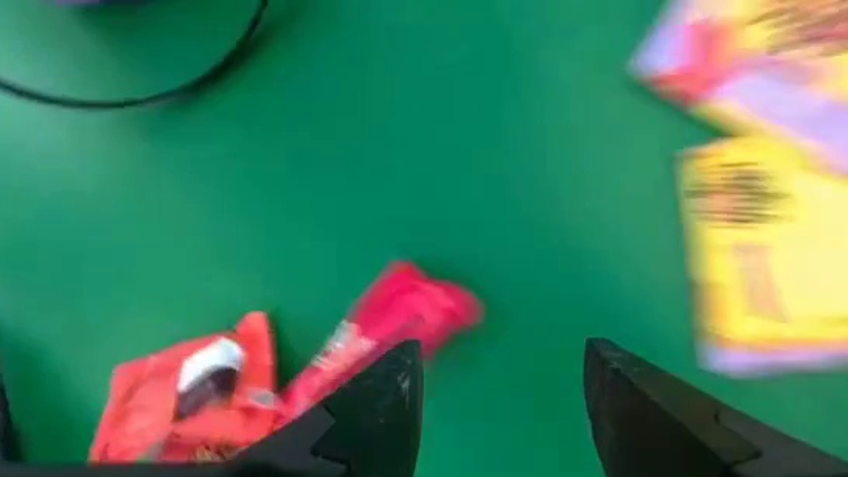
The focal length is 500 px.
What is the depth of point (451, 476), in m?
0.187
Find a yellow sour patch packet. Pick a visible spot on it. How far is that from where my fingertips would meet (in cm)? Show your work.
Where the fingertips would meet: at (505, 363), depth ≈ 10.9 cm
Yellow sour patch packet: at (823, 250), depth ≈ 15.8 cm
Ahead = object depth − fingertip depth = 15.8 − 10.9 = 4.9 cm
Right of the fingertips ≈ 10.6 cm
Down from the fingertips ≈ -2.7 cm
Distance = √(ahead² + right² + down²) = √(4.9² + 10.6² + (-2.7)²) = 12.0 cm
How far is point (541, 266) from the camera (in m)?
0.185
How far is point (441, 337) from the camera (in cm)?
18.7
